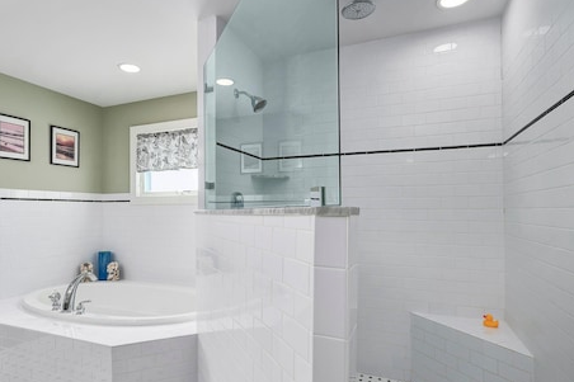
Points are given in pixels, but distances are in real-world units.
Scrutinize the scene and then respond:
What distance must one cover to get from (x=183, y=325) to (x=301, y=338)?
1.51 meters

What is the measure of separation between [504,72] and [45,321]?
3.31 meters

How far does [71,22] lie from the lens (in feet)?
7.03

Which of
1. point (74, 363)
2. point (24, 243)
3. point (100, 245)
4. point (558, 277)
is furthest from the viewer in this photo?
point (100, 245)

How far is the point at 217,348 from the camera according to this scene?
4.87 ft

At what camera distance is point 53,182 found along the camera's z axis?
10.3 ft

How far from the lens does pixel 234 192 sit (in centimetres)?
154

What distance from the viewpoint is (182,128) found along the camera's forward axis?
3335 millimetres

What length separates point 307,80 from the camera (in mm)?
1168

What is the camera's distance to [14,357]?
6.53 ft

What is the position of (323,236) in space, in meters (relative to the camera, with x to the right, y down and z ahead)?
(0.07, 0.10, 0.72)

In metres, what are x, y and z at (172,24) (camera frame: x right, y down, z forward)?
(-0.75, -1.06, 2.23)

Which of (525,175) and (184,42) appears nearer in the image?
(525,175)

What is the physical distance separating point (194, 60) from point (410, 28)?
1581 mm

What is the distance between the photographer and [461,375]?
199cm

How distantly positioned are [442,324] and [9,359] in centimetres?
275

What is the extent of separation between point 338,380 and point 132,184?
130 inches

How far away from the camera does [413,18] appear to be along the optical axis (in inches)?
91.7

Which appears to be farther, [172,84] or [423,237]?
[172,84]

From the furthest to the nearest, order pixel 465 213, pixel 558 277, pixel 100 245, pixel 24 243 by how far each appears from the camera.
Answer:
pixel 100 245 > pixel 24 243 > pixel 465 213 > pixel 558 277

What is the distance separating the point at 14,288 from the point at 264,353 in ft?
9.41

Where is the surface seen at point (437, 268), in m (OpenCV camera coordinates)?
(1.00, 0.53, 2.34)

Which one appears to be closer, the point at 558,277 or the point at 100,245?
the point at 558,277
